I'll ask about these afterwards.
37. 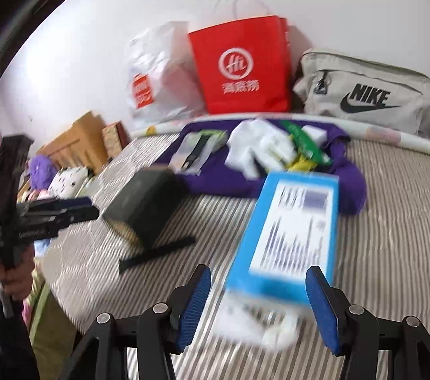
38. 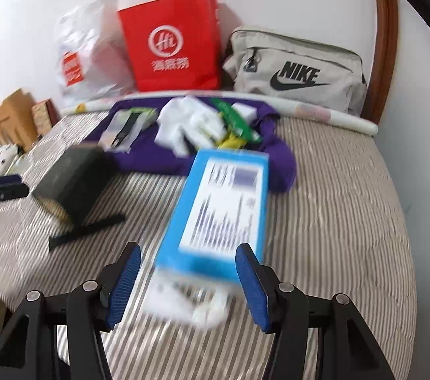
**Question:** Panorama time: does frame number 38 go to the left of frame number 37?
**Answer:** No.

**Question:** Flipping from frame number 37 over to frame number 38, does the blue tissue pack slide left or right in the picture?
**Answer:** Left.

